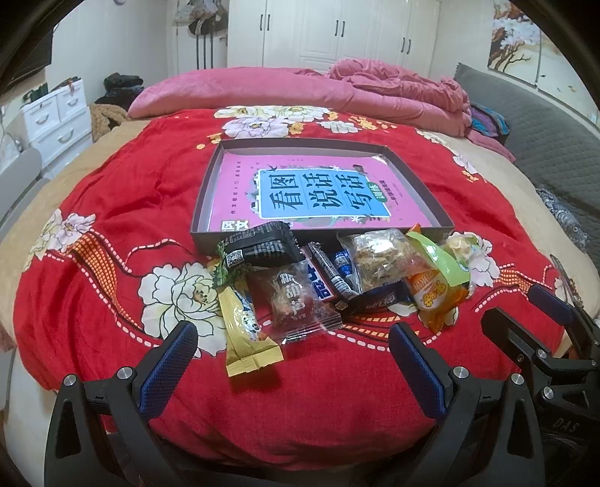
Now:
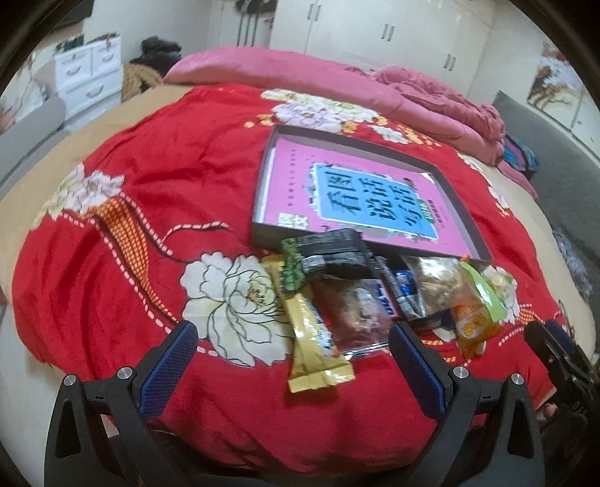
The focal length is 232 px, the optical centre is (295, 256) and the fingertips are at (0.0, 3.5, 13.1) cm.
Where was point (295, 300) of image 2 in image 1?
[225, 293]
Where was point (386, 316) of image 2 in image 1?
[313, 297]
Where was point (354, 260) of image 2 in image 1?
[273, 248]
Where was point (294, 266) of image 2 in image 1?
[222, 264]
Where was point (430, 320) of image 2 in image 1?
[378, 296]
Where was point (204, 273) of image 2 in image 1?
[156, 283]
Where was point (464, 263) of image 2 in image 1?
[412, 233]
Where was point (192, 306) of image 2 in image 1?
[147, 311]
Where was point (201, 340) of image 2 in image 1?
[156, 338]
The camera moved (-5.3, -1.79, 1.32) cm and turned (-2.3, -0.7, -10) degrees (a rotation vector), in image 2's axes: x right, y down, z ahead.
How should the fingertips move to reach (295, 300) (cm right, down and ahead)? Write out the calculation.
Same point in image 1: (225, 293)
Lens distortion: small
Corrected for the turn = (225, 293) rotated by (2.3, 0.7, 10) degrees = (224, 271)
Parallax in x = 224 − 295 = -71 px
Pixels from centre = 224 − 295 = -71 px
Depth = (focal length × move right − pixels from centre × move ahead) ÷ parallax = (232 × (-5.3) − (-71) × 1.32) ÷ (-71) = (-1229.6 − (-93.72)) ÷ (-71) = -1135.88 ÷ (-71) = 16.0 cm
Right of the camera = (x − centre x) × depth ÷ focal length = (295 − 295) × 16.0 ÷ 232 = 0.0 cm
Down from the camera = (y − centre y) × depth ÷ focal length = (300 − 256) × 16.0 ÷ 232 = 3.0 cm
From the fingertips = (right, down, depth) − fingertips = (0.0, 3.0, 16.0) − (0.0, 3.5, 13.1) = (0.0, -0.5, 2.9) cm
Between the fingers? no
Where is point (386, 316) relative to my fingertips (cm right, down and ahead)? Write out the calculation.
Same point in image 1: (313, 297)
Lens distortion: too large to triangulate
Depth ≈ 15.0 cm
Right of the camera ≈ 6.3 cm
Down from the camera ≈ 4.2 cm
From the fingertips = (right, down, depth) − fingertips = (6.3, 4.2, 15.0) − (0.0, 3.5, 13.1) = (6.3, 0.7, 1.9) cm
Between the fingers? no
